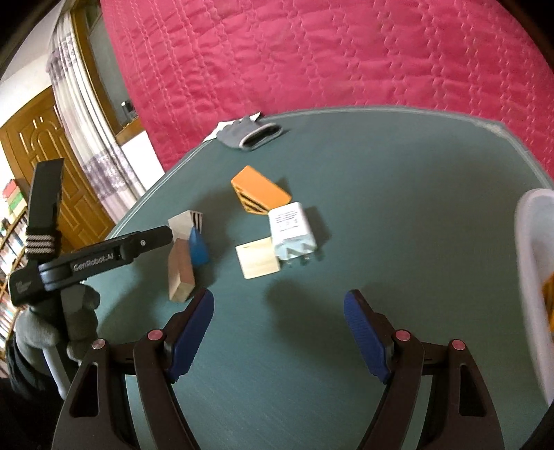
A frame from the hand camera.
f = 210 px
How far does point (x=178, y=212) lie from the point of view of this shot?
around 283 mm
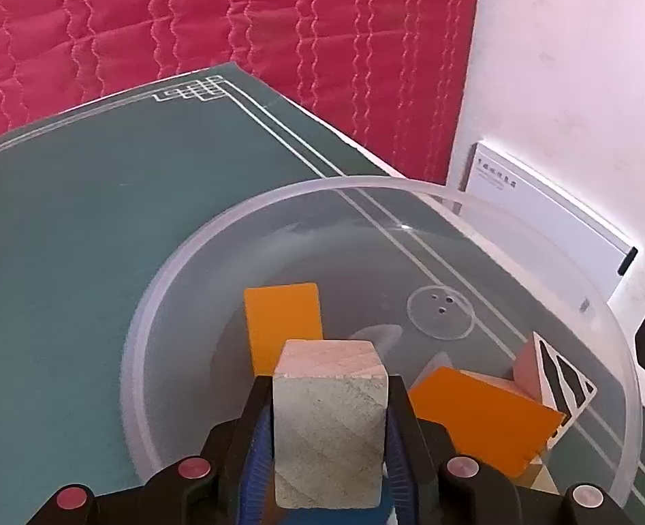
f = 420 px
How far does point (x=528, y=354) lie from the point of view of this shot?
around 170 mm
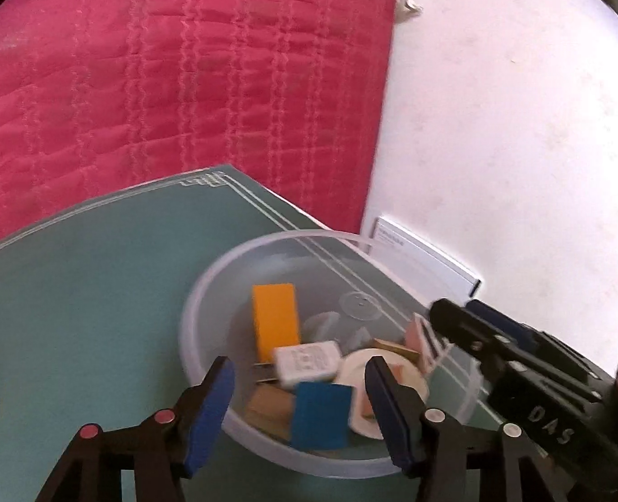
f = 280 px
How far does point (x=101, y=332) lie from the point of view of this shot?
around 181 mm
